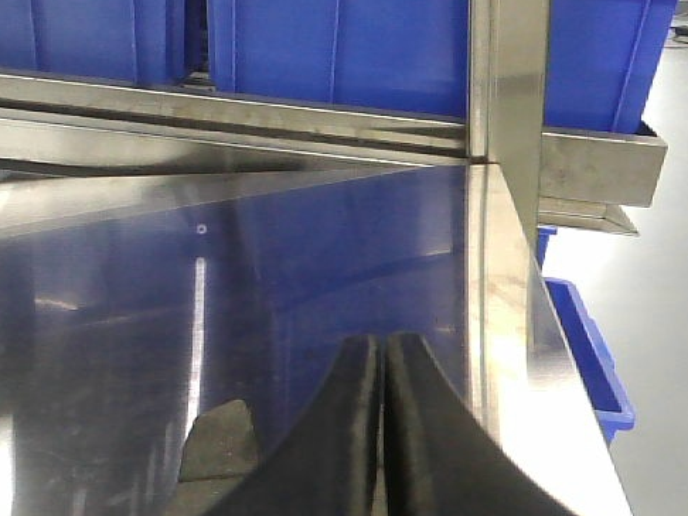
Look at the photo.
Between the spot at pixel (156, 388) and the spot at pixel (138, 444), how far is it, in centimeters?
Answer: It comes to 3.9 cm.
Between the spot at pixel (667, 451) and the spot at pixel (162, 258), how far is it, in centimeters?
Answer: It comes to 118.0 cm.
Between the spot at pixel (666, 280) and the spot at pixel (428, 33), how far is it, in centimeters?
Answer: It comes to 144.1 cm.
